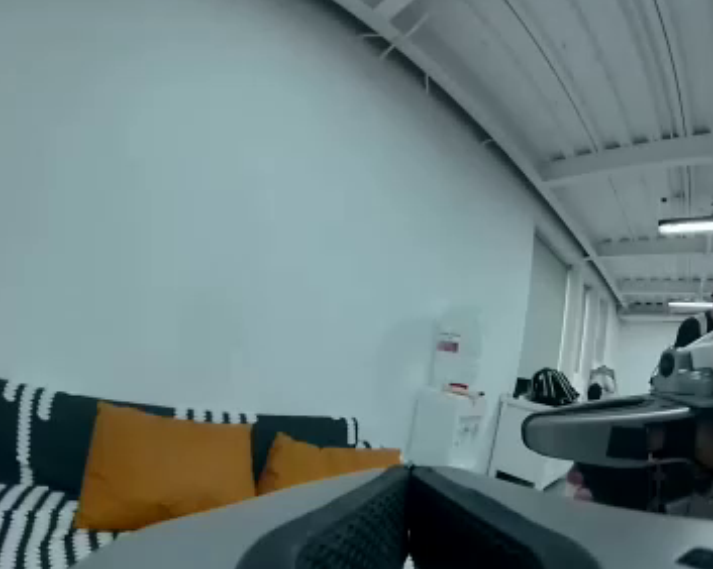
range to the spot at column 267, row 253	1.28 m.
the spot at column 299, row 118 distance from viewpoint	1.38 m.
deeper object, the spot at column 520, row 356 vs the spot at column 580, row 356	The spot at column 580, row 356.
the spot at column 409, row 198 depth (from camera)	1.75 m.
